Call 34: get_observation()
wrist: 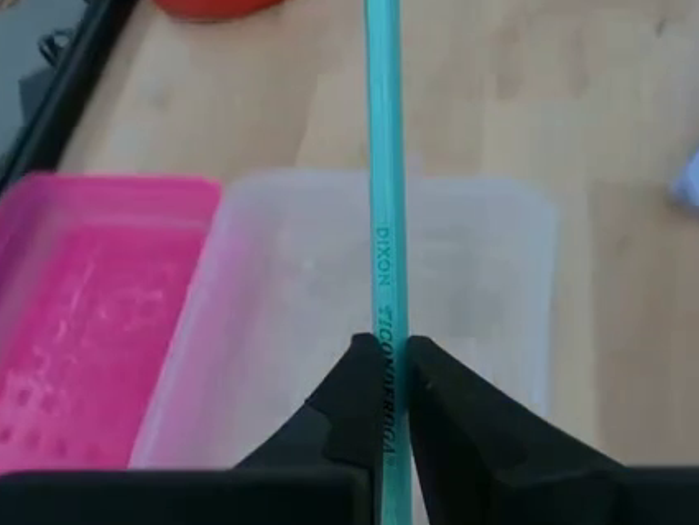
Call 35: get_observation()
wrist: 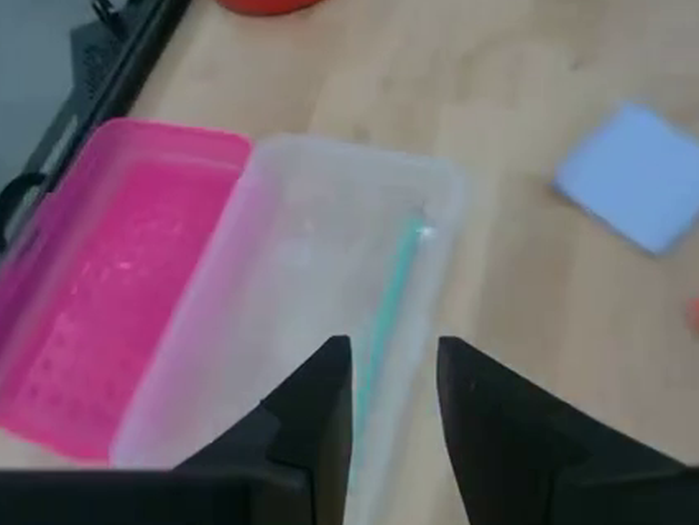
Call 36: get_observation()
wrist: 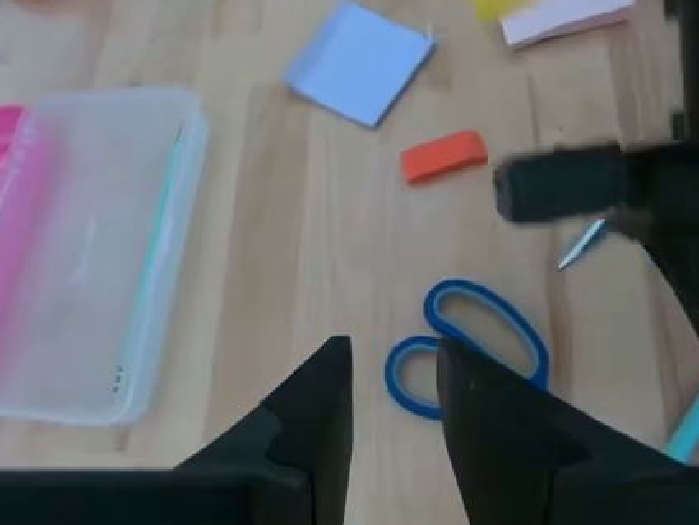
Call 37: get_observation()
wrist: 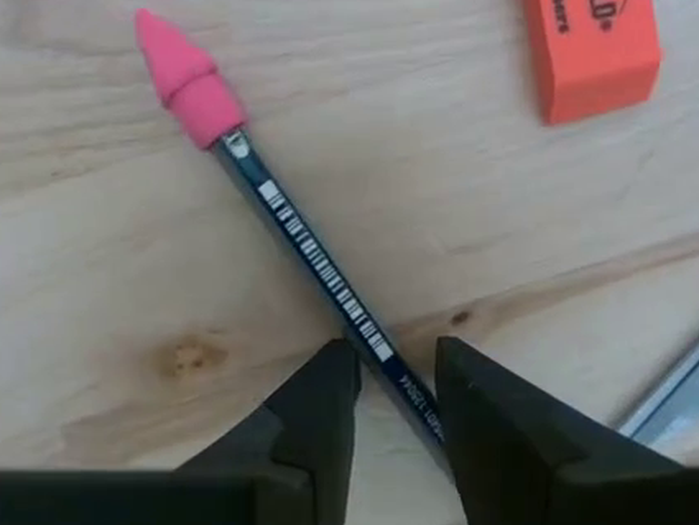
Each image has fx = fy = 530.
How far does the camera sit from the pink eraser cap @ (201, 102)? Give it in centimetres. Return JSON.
{"value_cm": 9.7}
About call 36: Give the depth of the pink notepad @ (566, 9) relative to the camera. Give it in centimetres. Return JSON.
{"value_cm": 33.0}
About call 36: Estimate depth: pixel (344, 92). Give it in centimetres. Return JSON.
{"value_cm": 35.4}
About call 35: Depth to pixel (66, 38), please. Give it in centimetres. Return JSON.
{"value_cm": 195.1}
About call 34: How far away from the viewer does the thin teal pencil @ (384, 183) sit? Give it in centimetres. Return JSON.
{"value_cm": 10.1}
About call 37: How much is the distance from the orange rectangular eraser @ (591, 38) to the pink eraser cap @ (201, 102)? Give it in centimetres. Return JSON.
{"value_cm": 7.2}
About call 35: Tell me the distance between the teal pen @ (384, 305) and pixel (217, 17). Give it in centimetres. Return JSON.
{"value_cm": 31.5}
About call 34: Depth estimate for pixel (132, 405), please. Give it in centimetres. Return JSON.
{"value_cm": 23.0}
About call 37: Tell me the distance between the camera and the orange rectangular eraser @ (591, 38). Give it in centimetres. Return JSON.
{"value_cm": 9.7}
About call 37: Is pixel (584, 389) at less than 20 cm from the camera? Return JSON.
{"value": true}
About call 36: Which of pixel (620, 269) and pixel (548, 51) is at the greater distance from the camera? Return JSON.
{"value": "pixel (548, 51)"}
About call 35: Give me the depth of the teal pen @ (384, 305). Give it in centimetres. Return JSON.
{"value_cm": 30.6}
